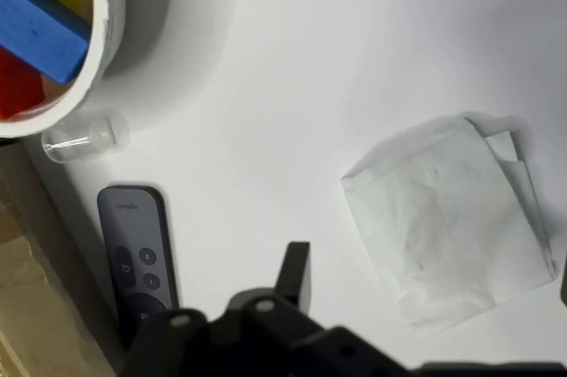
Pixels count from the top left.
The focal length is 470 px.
the napkin how wide
[cm] -> 10.5 cm
distance the remote located at (136, 254) and the napkin located at (451, 222)
[cm] -> 22.2 cm
